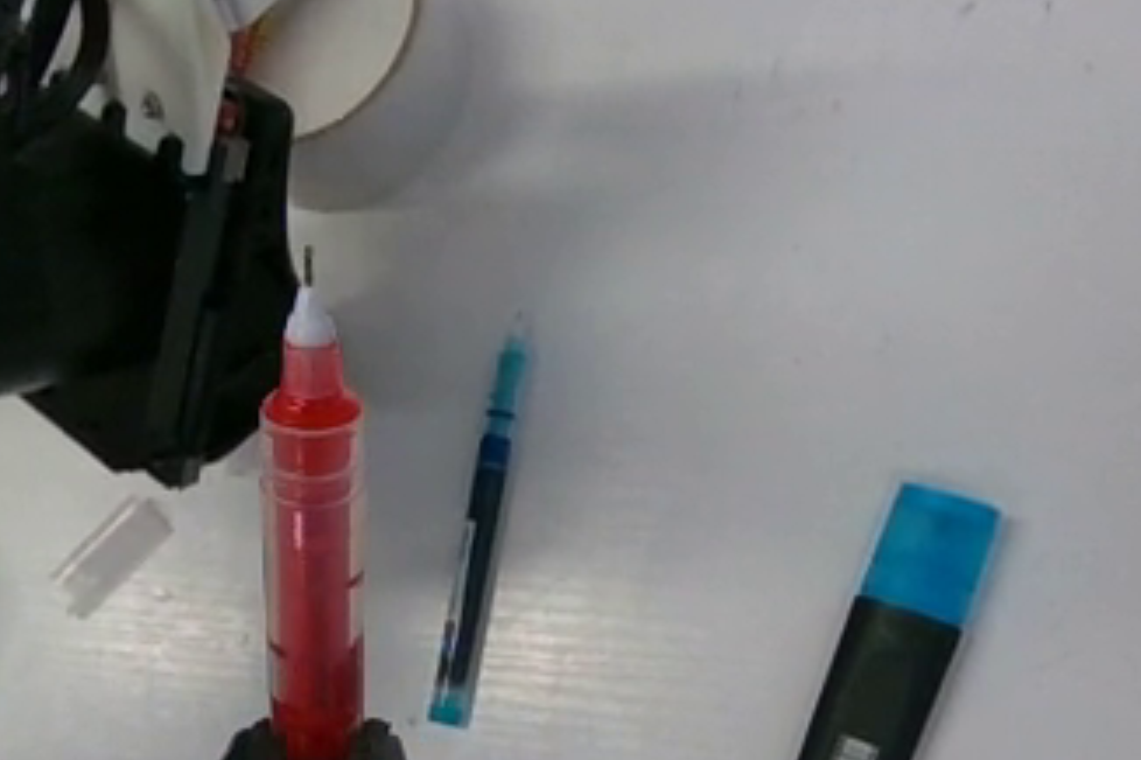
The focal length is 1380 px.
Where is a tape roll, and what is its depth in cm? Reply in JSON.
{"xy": [355, 33], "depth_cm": 44.1}
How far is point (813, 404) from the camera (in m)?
0.375
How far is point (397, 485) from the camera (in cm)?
41.5
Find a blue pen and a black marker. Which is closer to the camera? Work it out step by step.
Blue pen: pixel (488, 499), depth ~ 39.8 cm
Black marker: pixel (939, 541), depth ~ 34.7 cm
Comparison: 34.7 < 39.8
Answer: black marker
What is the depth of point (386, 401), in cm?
42.0
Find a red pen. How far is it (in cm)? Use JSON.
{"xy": [316, 506], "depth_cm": 12.6}
